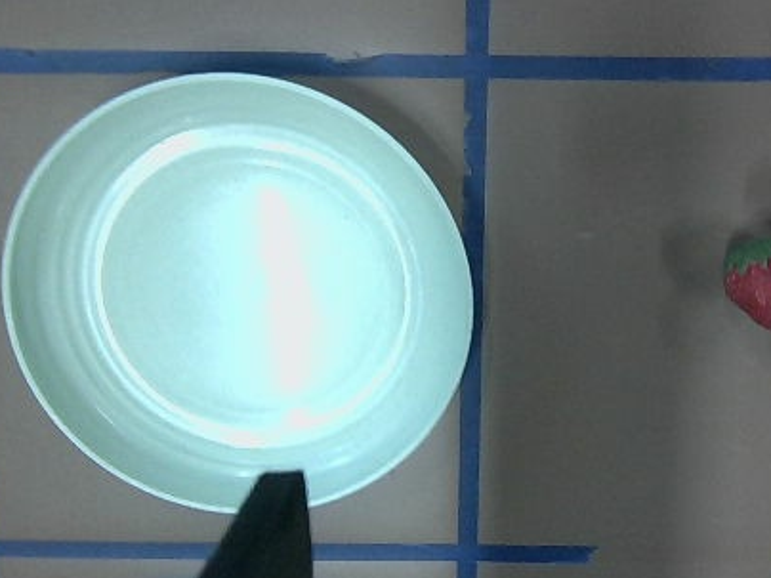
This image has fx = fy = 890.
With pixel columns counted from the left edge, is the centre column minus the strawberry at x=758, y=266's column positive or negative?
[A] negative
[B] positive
[A]

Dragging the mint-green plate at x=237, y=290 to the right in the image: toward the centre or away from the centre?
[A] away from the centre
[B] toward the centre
[B]

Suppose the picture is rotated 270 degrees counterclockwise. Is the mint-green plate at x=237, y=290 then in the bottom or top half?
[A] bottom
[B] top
[B]

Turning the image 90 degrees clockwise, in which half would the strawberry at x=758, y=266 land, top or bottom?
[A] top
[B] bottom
[B]

